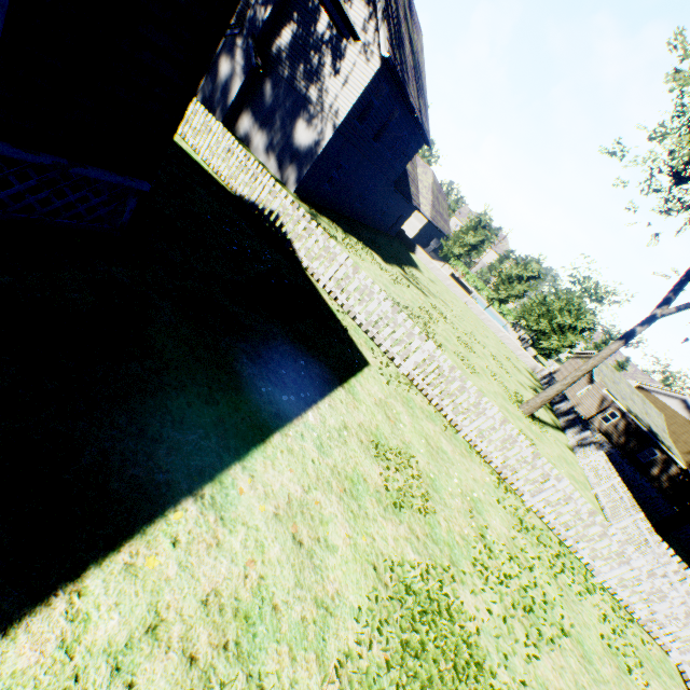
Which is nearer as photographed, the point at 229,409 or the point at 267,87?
the point at 229,409

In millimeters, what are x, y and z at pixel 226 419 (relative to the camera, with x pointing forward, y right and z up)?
(4641, -1588, -1008)

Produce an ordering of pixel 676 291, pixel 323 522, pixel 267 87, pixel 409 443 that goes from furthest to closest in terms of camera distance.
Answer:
pixel 267 87, pixel 676 291, pixel 409 443, pixel 323 522

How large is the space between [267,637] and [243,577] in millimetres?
552

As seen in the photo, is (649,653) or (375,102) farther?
(375,102)

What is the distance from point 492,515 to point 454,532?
195 centimetres

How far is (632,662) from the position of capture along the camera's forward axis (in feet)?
24.2

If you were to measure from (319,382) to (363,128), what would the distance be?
1581 centimetres

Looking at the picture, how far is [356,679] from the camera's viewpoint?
11.3 ft

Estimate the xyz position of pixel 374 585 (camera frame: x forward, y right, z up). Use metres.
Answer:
(4.32, 0.37, -3.02)

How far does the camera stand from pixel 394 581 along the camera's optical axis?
4629 millimetres

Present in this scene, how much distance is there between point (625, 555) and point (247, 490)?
10.1 metres

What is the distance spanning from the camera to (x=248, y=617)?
10.5ft

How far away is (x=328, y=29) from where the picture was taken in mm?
15281

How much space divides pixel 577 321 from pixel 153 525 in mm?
38792

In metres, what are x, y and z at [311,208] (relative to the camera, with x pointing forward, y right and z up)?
(17.56, -1.73, 6.94)

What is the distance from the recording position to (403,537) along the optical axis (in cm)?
535

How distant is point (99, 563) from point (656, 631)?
1279 cm

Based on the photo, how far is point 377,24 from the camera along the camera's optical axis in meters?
14.5

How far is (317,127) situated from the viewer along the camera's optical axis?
16.2m

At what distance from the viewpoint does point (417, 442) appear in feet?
25.6

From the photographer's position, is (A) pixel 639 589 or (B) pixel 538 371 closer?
(A) pixel 639 589

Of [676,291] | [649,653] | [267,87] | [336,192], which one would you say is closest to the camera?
[649,653]
